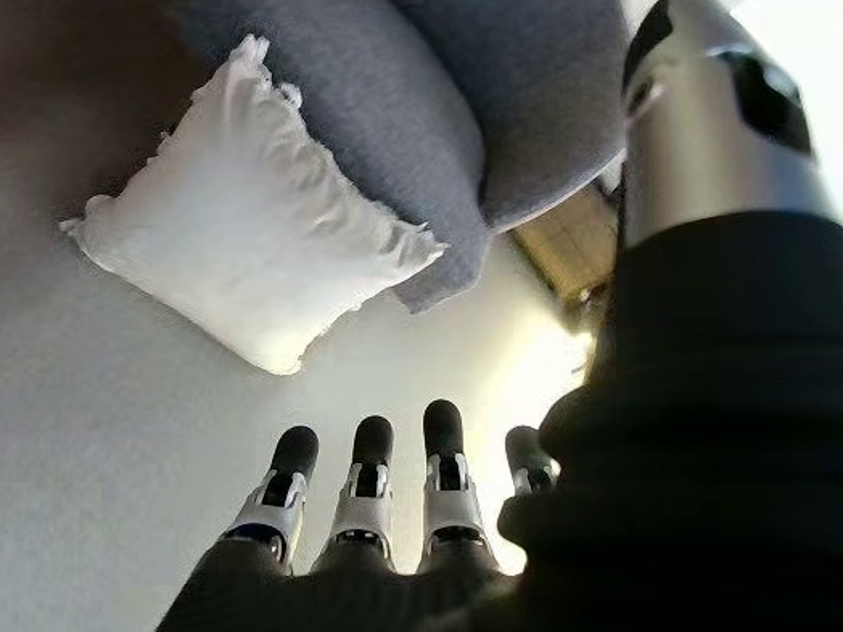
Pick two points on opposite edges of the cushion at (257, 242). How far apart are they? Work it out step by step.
Real size ≈ 33.7 cm
Edge pixels: (168, 138), (329, 326)
Size in pixels = √((329 − 168)² + (326 − 138)²) = 248 px
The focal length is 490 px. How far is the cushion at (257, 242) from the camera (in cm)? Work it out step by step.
Depth = focal length × real size / size in pixels = 490 × 33.7 / 248 = 66.6 cm
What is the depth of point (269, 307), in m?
0.700
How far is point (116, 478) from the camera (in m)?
0.646
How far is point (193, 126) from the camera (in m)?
0.637
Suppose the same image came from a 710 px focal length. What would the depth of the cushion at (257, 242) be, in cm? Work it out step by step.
Depth = focal length × real size / size in pixels = 710 × 33.7 / 248 = 96.5 cm
